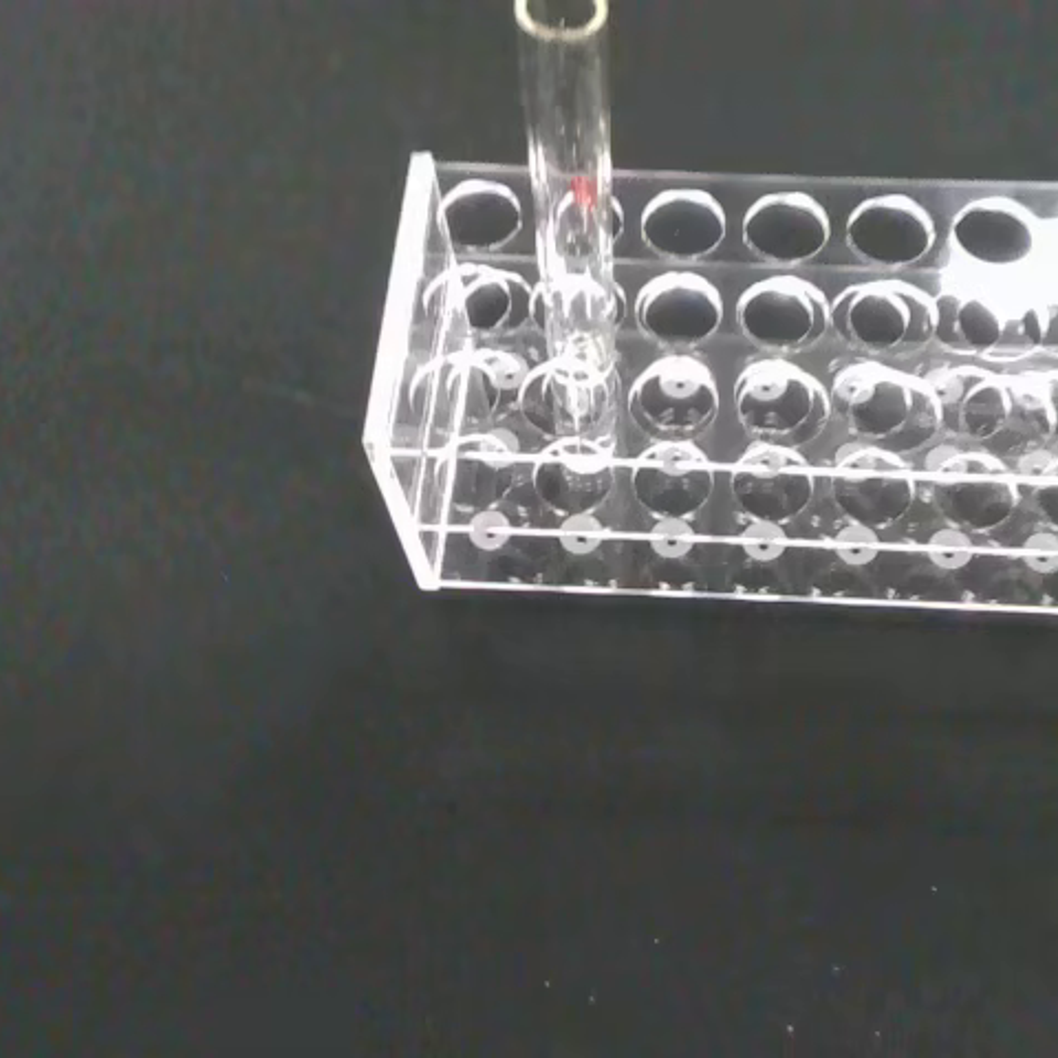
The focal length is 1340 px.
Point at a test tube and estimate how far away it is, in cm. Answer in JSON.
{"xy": [567, 208], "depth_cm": 27.3}
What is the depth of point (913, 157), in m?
0.42
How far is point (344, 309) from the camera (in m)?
0.39
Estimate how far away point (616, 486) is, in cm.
32.3
